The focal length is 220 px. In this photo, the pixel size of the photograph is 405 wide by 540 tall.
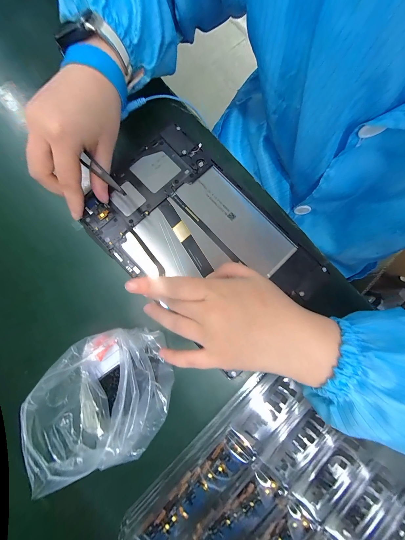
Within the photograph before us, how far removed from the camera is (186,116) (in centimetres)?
27.0

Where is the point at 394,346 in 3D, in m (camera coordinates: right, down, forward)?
(0.120, 0.048, 0.135)

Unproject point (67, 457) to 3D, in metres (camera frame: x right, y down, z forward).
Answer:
(-0.111, 0.155, 0.178)

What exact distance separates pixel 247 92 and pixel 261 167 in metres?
0.148

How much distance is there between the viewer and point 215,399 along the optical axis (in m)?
0.243

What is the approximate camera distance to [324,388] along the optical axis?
14.8cm

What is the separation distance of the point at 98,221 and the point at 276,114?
22.3 cm

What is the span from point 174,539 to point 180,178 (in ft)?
1.169

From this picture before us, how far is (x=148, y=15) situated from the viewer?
0.656 ft

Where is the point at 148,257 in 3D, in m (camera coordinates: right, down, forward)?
(-0.057, -0.013, 0.227)

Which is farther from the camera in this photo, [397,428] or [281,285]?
[281,285]

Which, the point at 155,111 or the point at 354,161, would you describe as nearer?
the point at 354,161

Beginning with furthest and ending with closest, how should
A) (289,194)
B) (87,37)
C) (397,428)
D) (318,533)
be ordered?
(289,194)
(318,533)
(87,37)
(397,428)

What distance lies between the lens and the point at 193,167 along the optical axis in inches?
9.37

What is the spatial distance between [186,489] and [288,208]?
359 millimetres

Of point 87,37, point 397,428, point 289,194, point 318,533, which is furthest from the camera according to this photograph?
point 289,194

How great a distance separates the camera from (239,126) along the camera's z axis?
362mm

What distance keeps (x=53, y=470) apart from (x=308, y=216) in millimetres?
364

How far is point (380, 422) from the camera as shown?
0.427 feet

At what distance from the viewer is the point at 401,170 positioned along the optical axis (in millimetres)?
188

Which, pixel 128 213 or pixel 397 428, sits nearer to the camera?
pixel 397 428

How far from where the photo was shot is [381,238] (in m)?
0.229

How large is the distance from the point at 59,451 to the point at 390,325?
0.272 m
